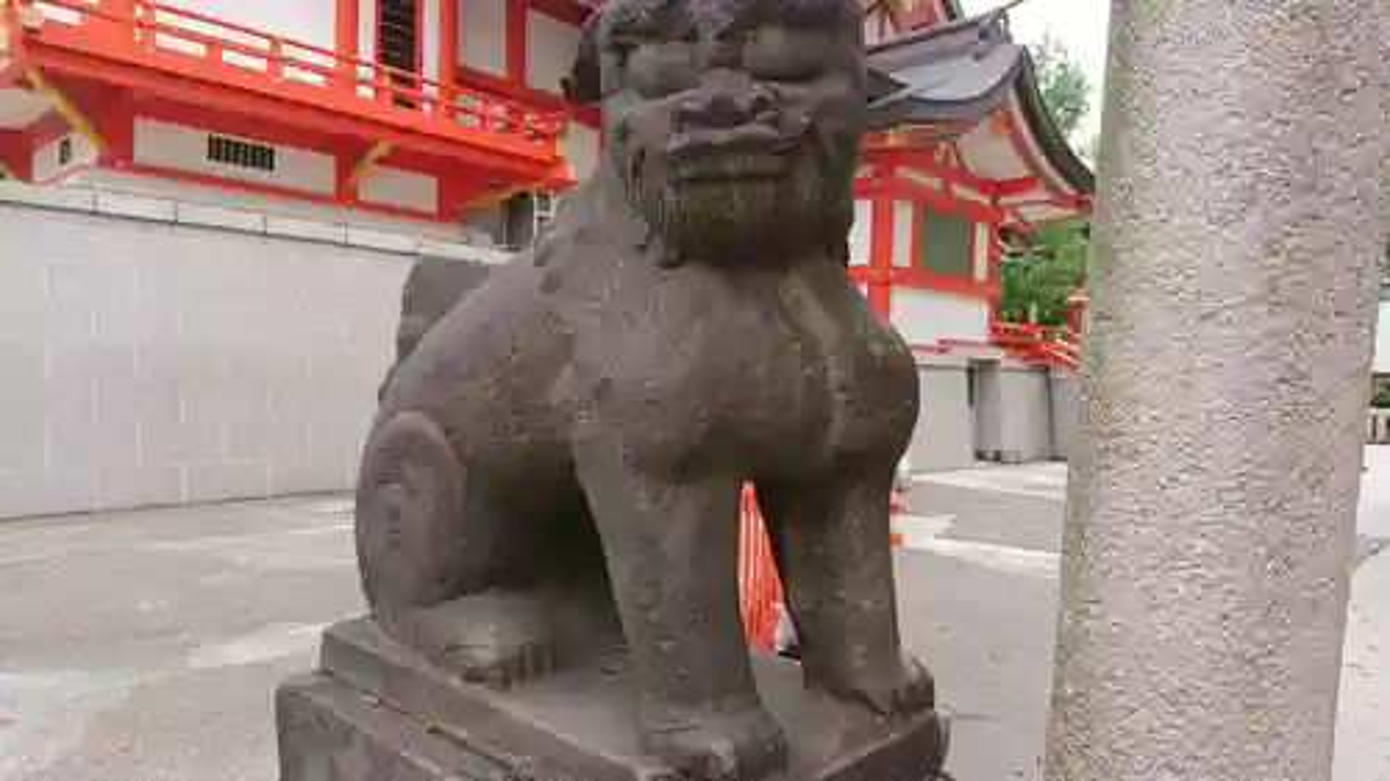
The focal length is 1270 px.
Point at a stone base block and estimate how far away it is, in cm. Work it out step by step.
Position in the image: (543, 721)
Edge pixels: (276, 710), (943, 743)
Span in the image = √((943 - 276)² + (743 - 710)²) = 668 px
Actual span ≈ 78.0 cm
Distance from the camera = focal length · actual span / span in the image = 1270 · 78.0 / 668 = 148.3 cm
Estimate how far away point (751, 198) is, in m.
1.291
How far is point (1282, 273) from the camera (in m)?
1.133
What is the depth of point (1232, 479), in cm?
114.7
